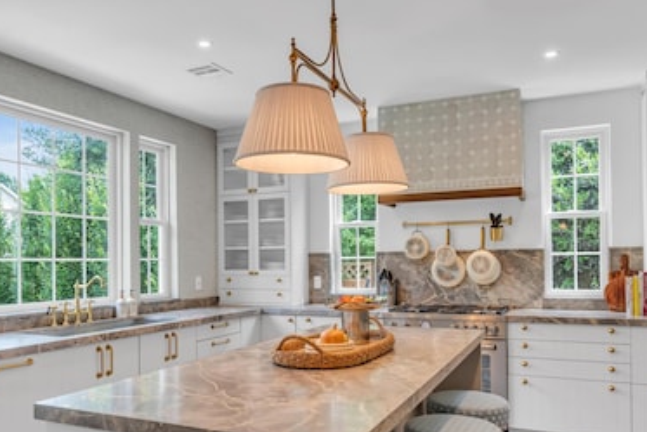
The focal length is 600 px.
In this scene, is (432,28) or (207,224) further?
(207,224)

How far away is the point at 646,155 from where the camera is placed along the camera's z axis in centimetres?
423

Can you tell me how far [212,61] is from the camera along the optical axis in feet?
12.4

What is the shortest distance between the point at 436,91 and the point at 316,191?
154 cm

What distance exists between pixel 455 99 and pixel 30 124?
3.07m

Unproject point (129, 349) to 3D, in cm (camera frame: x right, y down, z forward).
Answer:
(-119, 82, 352)

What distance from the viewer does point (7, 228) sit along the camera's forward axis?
3.56 m

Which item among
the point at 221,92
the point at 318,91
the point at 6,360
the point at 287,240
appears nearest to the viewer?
the point at 318,91

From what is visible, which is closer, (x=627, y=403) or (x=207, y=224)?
(x=627, y=403)

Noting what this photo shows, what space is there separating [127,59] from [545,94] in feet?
10.0

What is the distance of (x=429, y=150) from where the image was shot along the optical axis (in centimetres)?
477

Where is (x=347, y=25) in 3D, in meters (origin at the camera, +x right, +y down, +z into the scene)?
(0.12, -1.01, 3.29)

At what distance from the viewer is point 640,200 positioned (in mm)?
4565

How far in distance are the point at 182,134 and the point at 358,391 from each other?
12.9 ft

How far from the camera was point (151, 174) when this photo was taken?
196 inches

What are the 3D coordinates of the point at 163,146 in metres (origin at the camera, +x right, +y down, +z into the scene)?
(-1.36, -0.58, 5.04)

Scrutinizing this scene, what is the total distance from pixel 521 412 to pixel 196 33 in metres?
3.29

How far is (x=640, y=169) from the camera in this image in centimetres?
460

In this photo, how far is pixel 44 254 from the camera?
3.80 m

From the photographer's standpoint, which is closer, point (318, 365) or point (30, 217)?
point (318, 365)

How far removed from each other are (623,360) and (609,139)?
1681 millimetres

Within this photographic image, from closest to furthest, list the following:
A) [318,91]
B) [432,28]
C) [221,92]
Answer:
[318,91] → [432,28] → [221,92]

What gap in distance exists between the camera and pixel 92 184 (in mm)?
4267
